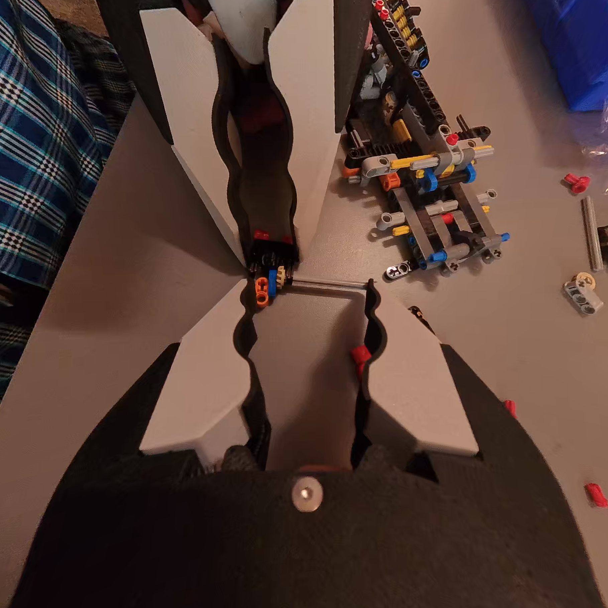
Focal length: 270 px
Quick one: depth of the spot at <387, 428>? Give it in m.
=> 0.067 m
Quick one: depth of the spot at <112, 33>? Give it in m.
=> 0.101 m
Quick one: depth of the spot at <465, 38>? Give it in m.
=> 0.220 m
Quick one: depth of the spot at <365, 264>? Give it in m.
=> 0.165 m
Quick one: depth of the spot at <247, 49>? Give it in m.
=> 0.125 m
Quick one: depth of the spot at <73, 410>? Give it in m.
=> 0.133 m
